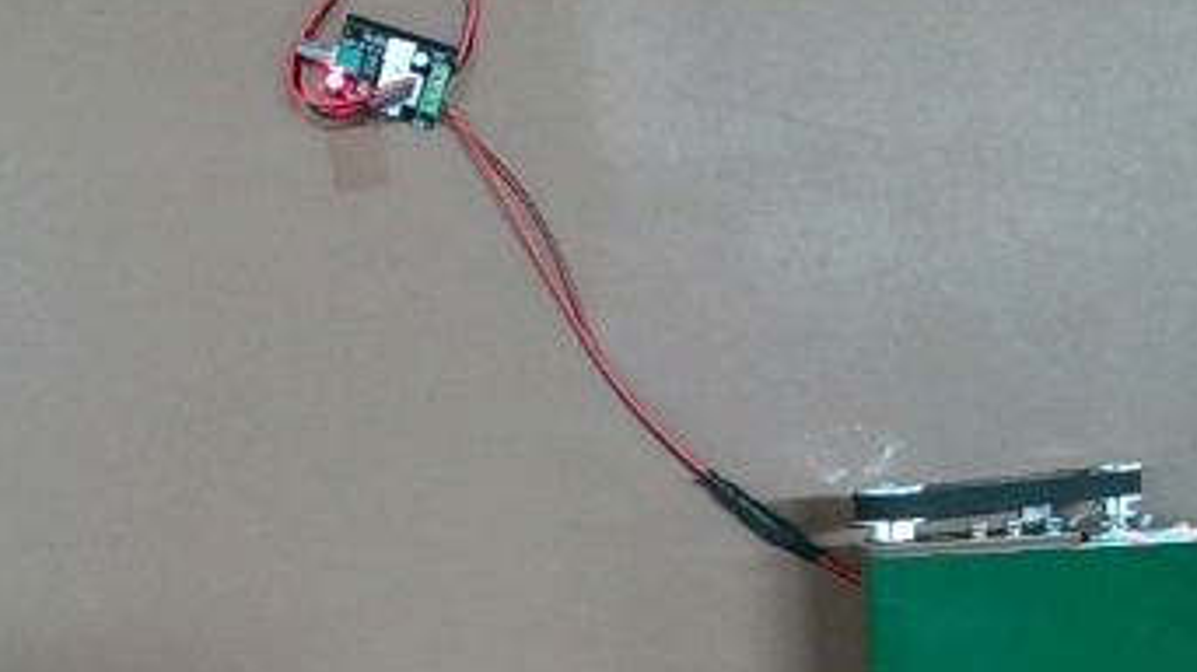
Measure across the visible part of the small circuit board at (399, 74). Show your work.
Physical span: about 4.9 cm
Edge pixels: (333, 52), (446, 90)
Apparent span = sqrt((446 - 333)^2 + (90 - 52)^2) = 119 px
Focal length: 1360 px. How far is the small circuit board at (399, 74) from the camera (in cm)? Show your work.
Depth = focal length * physical span / apparent span = 1360 * 4.9 / 119 = 56.0 cm
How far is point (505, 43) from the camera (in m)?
0.568
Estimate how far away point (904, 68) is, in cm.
56.4
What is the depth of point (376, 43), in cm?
56.1
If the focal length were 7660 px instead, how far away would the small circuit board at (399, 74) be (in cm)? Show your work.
Depth = focal length * physical span / apparent span = 7660 * 4.9 / 119 = 315.4 cm
